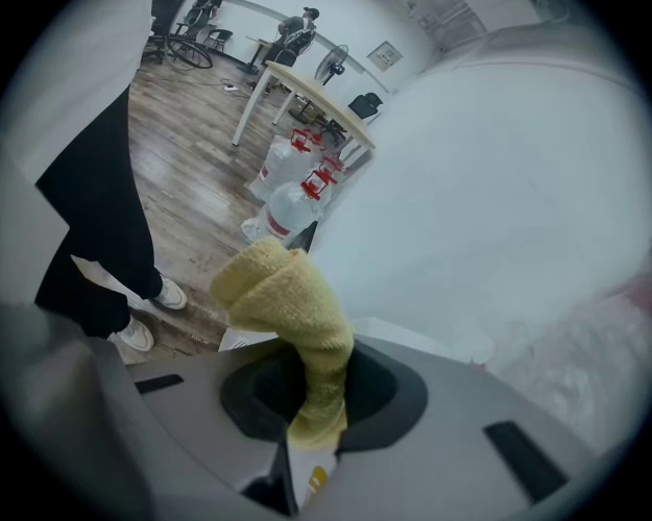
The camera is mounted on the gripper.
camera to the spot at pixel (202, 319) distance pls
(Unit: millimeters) around 609 mm
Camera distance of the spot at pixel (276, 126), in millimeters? around 1546 mm
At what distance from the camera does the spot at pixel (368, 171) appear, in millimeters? around 1003 mm
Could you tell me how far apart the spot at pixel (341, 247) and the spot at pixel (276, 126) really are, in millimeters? around 1894 mm
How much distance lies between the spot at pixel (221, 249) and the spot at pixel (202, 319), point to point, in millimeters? around 377 mm
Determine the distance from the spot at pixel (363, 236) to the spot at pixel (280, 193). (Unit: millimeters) around 459 mm
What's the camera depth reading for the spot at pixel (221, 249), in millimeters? around 778 mm
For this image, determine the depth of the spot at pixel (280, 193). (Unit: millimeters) around 736 mm
